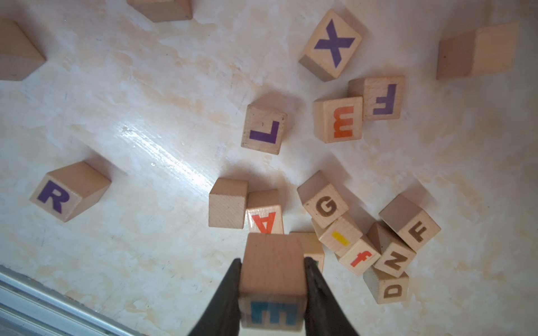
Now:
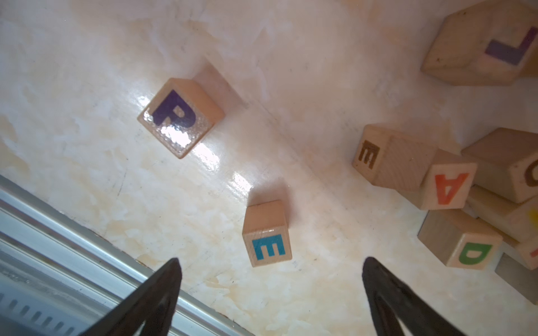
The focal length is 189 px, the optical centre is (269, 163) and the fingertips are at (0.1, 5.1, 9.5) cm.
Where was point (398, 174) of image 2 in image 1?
[223, 217]
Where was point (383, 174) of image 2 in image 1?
[212, 218]
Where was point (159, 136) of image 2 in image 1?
[48, 209]
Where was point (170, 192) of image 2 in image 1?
[82, 240]
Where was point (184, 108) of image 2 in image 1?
[60, 190]
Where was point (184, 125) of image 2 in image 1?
[62, 201]
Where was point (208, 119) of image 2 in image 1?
[79, 194]
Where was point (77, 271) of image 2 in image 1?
[19, 309]
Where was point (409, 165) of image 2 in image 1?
[228, 210]
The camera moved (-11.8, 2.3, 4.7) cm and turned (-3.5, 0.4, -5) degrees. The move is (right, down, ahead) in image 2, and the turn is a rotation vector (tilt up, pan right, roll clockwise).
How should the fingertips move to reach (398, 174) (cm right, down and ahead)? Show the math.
Match in image 1: (223, 217)
Lens distortion: small
Without the rotation = (223, 217) rotated by (3.5, -0.4, 5) degrees = (218, 201)
Parallax in x = 218 - 398 = -180 px
Pixels from centre = 218 - 269 = -51 px
Depth = (focal length * move right - pixels from centre * move ahead) / parallax = (189 * (-11.8) - (-51) * 4.7) / (-180) = (-2230.2 - (-239.7)) / (-180) = -1990.5 / (-180) = 11.1 cm
Right of the camera = (x - centre x) * depth / focal length = (398 - 269) * 11.1 / 189 = 7.6 cm
Down from the camera = (y - centre y) * depth / focal length = (174 - 163) * 11.1 / 189 = 0.6 cm
From the fingertips = (right, down, depth) - fingertips = (7.6, 0.6, 11.1) - (0.1, 5.1, 9.5) = (7.5, -4.5, 1.6) cm
Between the fingers? no
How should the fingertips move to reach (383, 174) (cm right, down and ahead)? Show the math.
Match in image 1: (212, 218)
Lens distortion: small
Without the rotation = (212, 218) rotated by (3.5, -0.4, 5) degrees = (207, 201)
Parallax in x = 207 - 383 = -176 px
Pixels from centre = 207 - 269 = -62 px
Depth = (focal length * move right - pixels from centre * move ahead) / parallax = (189 * (-11.8) - (-62) * 4.7) / (-176) = (-2230.2 - (-291.4)) / (-176) = -1938.8 / (-176) = 11.0 cm
Right of the camera = (x - centre x) * depth / focal length = (383 - 269) * 11.0 / 189 = 6.6 cm
Down from the camera = (y - centre y) * depth / focal length = (174 - 163) * 11.0 / 189 = 0.6 cm
From the fingertips = (right, down, depth) - fingertips = (6.6, 0.6, 11.0) - (0.1, 5.1, 9.5) = (6.5, -4.5, 1.5) cm
Between the fingers? no
